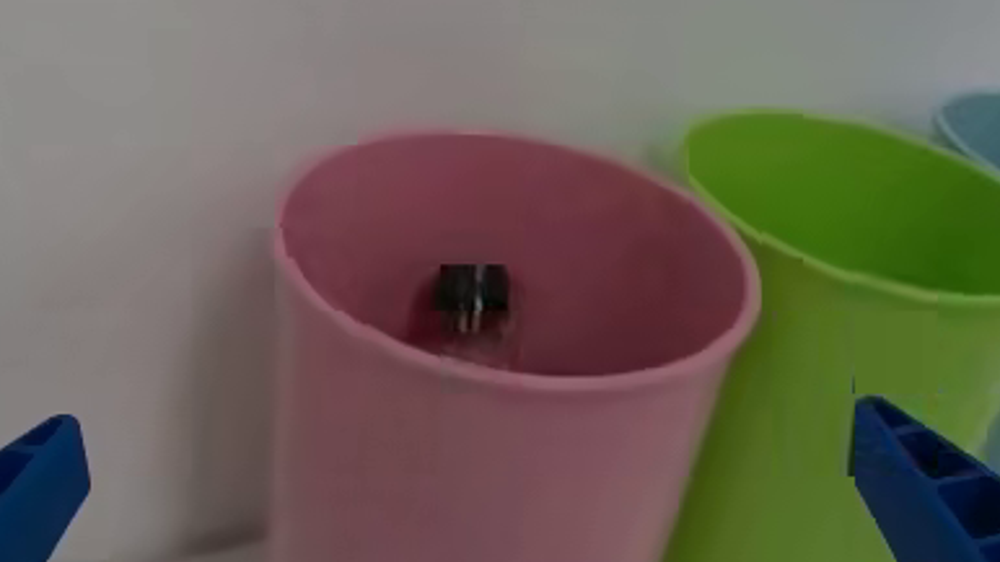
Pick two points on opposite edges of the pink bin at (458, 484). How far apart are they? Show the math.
Real size ≈ 13.9 cm
Opposite edges: (278, 418), (657, 557)
Size in pixels = sqrt((657 - 278)^2 + (557 - 418)^2) = 404 px
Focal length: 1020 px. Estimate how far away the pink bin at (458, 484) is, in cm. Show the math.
Depth = focal length * real size / size in pixels = 1020 * 13.9 / 404 = 35.1 cm
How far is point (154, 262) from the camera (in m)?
0.408
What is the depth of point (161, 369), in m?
0.430
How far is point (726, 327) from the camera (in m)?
0.338
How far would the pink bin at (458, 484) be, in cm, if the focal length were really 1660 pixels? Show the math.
Depth = focal length * real size / size in pixels = 1660 * 13.9 / 404 = 57.1 cm
